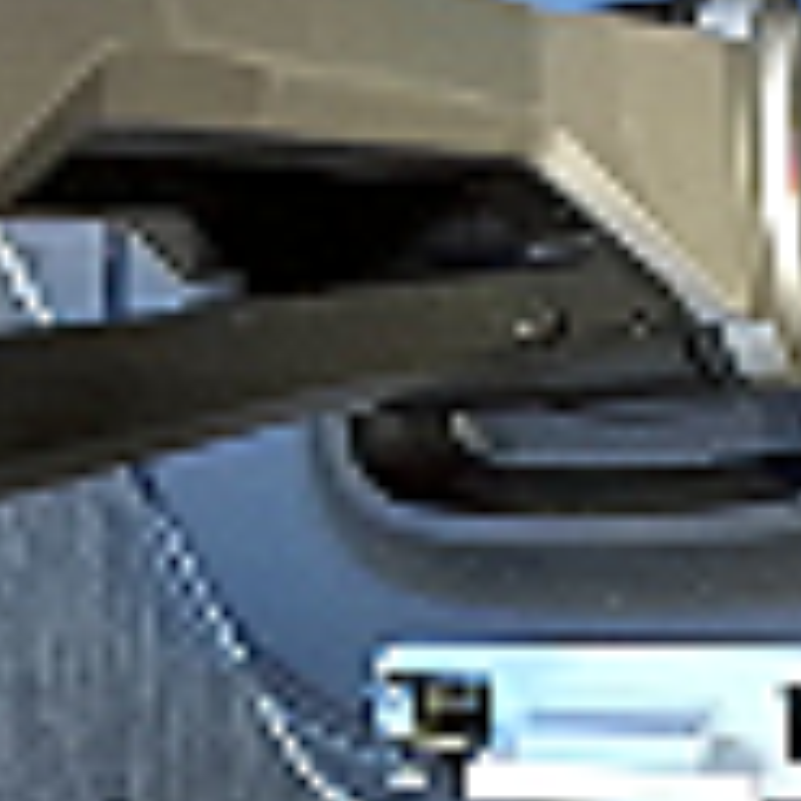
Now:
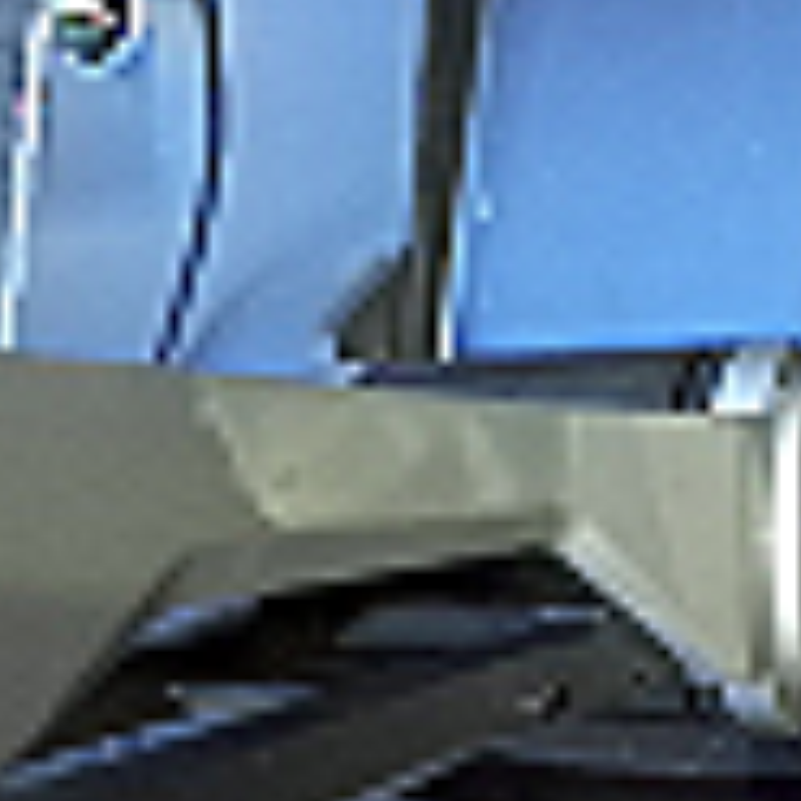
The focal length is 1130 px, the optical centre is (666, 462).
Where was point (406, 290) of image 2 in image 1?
out of view
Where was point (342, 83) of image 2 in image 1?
out of view
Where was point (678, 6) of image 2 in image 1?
out of view
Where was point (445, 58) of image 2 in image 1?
out of view
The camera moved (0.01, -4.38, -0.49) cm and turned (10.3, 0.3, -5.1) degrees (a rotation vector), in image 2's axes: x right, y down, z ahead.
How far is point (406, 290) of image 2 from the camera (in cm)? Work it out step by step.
Match in image 1: out of view, so can't triangulate
Depth ≈ 49.1 cm
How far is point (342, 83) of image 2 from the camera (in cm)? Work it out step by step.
Match in image 1: out of view, so can't triangulate
Depth ≈ 51.3 cm
